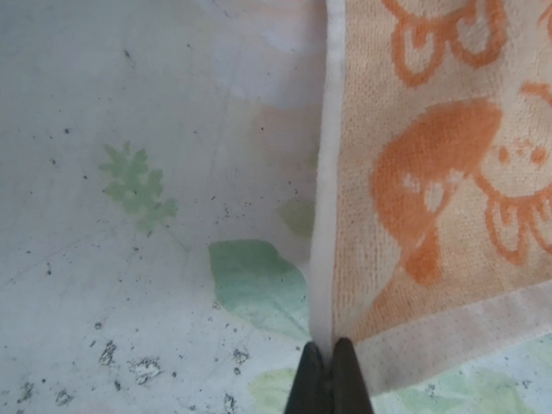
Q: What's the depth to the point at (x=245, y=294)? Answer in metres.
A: Roughly 0.146 metres from the viewpoint.
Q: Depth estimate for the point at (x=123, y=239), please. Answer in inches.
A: Somewhere near 5.8 inches.
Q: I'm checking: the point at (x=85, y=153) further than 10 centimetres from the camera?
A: Yes.
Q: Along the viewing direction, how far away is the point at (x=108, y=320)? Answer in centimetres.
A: About 15.2 centimetres.
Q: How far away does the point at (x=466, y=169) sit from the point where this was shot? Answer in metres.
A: The point at (x=466, y=169) sits about 0.116 metres away.
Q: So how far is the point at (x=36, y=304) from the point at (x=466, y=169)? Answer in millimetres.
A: Around 171 millimetres, point to point.
